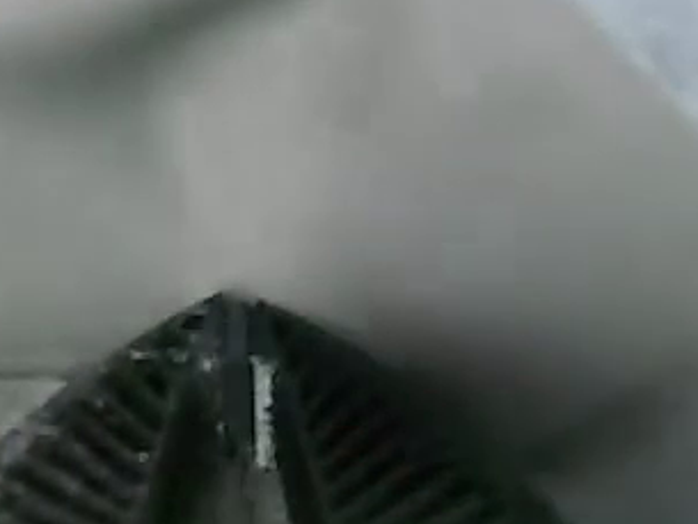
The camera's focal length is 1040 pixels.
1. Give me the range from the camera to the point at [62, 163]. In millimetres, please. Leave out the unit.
141
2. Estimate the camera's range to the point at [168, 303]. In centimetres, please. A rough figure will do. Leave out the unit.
15
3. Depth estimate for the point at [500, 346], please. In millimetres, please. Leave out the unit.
144
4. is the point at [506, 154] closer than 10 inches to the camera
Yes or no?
yes
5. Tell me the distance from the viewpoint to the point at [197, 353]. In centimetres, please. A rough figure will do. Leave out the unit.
13
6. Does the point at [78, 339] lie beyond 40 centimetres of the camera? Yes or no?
no
